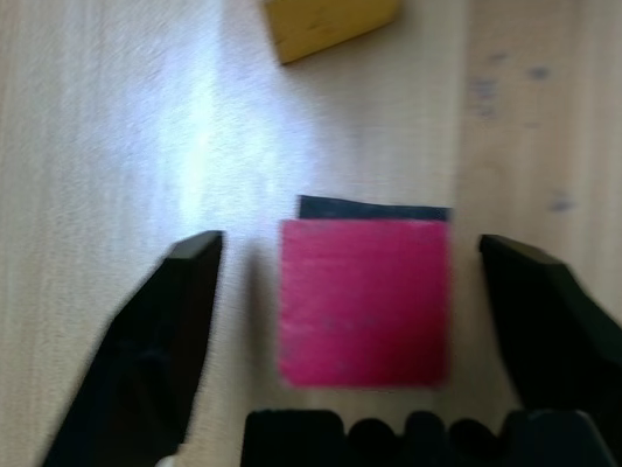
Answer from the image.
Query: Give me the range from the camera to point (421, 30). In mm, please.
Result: 161 millimeters
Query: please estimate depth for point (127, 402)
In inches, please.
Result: 3.0 inches
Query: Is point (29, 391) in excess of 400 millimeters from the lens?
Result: No
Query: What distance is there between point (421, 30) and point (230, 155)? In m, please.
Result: 0.081 meters
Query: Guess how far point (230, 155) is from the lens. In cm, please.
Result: 16.0 centimeters
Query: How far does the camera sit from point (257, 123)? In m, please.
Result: 0.161 meters
